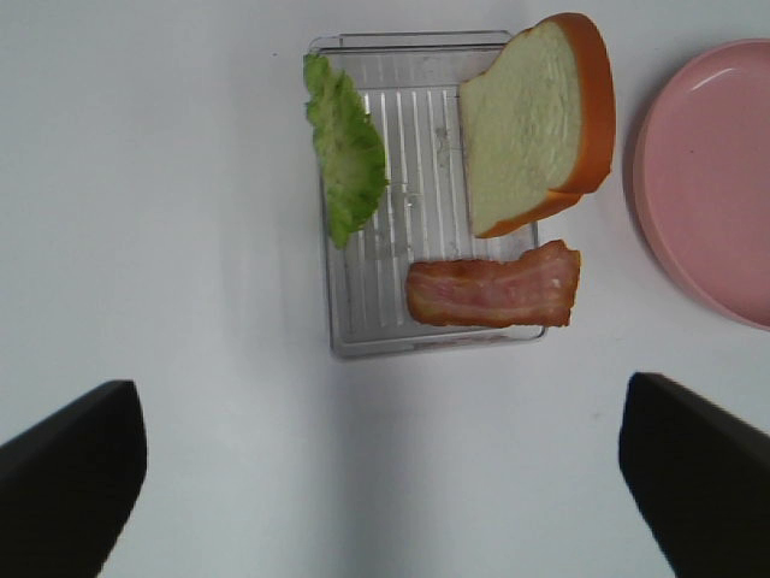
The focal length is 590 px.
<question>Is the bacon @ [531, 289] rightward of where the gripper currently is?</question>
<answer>yes</answer>
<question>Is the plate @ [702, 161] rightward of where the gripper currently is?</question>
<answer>yes</answer>
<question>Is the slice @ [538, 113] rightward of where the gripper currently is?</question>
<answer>yes</answer>
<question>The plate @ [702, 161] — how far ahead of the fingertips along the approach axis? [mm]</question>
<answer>Roughly 330 mm ahead of the tips.</answer>
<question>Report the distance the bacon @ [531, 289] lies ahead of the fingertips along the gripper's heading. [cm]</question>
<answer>The bacon @ [531, 289] is 23.4 cm ahead.</answer>
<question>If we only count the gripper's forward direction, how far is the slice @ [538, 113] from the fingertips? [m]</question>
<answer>0.223 m in the pointing direction.</answer>
